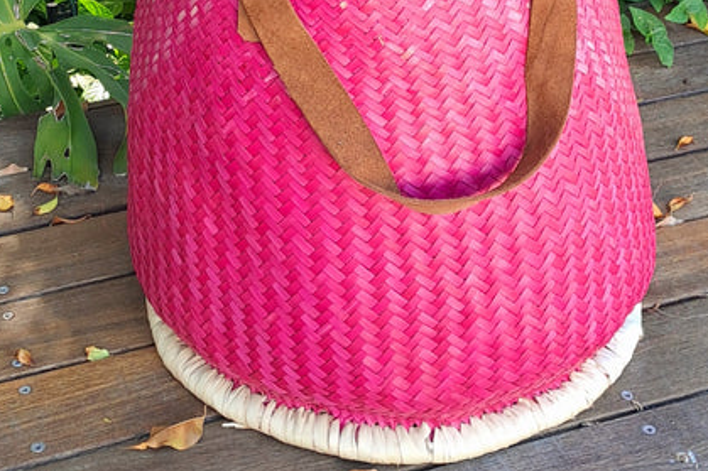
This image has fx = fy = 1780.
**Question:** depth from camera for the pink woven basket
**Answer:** The pink woven basket appears at a camera distance of 1.22 meters.

